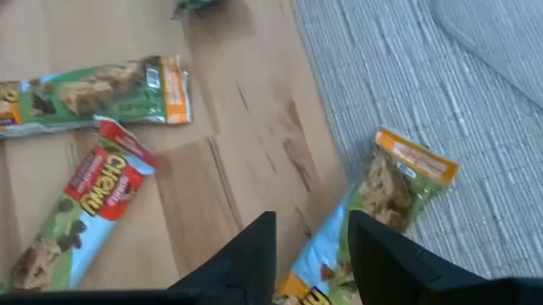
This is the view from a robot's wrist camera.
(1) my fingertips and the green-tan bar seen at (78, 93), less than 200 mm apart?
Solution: Yes
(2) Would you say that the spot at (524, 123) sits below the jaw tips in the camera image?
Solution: No
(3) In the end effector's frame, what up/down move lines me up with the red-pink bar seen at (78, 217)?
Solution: 23 mm down
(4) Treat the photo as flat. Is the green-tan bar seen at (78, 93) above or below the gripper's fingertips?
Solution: Above
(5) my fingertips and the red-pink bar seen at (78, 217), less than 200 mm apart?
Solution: Yes
